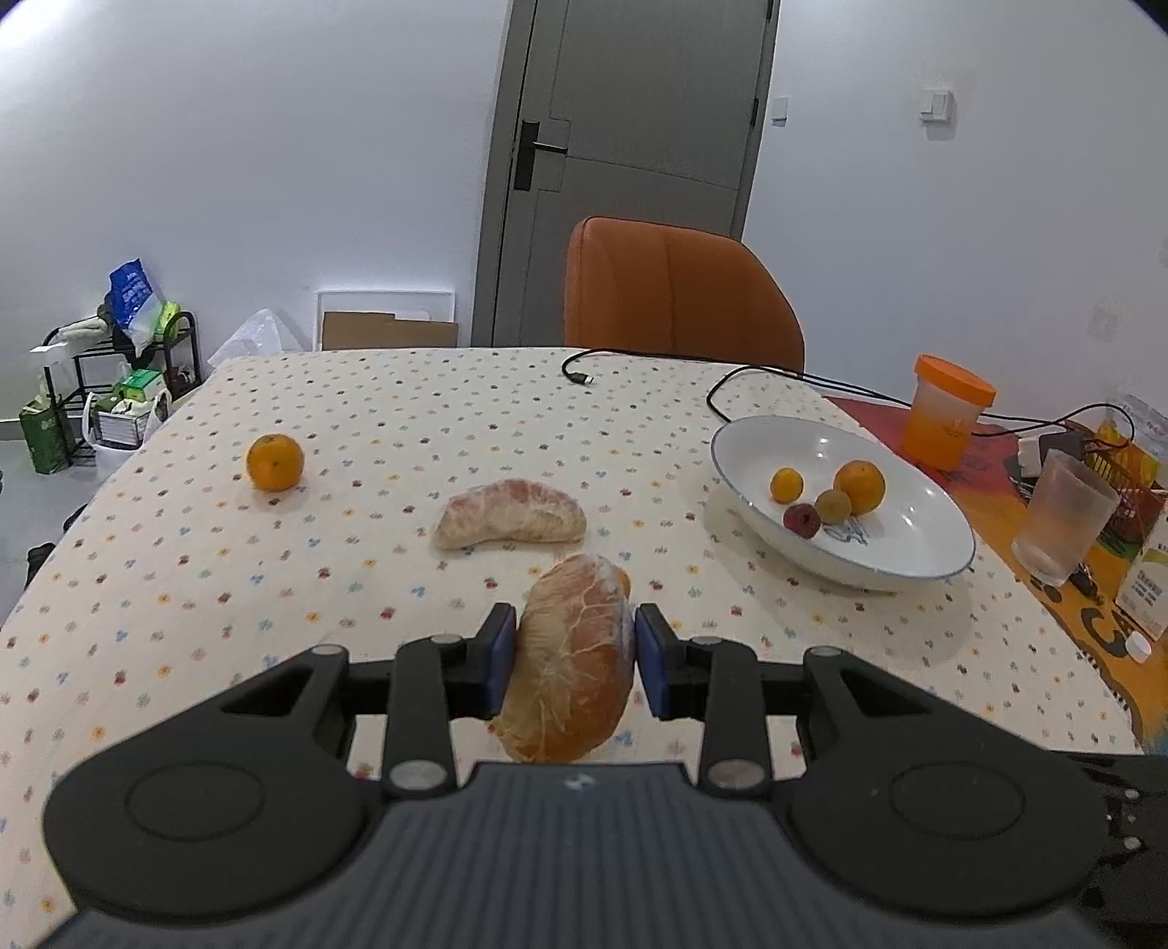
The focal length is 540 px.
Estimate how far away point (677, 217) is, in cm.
166.3
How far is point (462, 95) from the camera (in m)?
1.324
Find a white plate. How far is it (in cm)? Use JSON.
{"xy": [918, 539], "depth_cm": 35.0}
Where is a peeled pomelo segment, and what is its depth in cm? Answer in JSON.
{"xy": [569, 687], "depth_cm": 11.7}
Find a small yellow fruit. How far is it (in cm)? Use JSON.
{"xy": [788, 482], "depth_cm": 36.8}
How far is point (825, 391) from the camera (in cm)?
67.1
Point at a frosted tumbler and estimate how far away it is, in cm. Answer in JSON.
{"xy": [1040, 548], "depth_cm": 34.3}
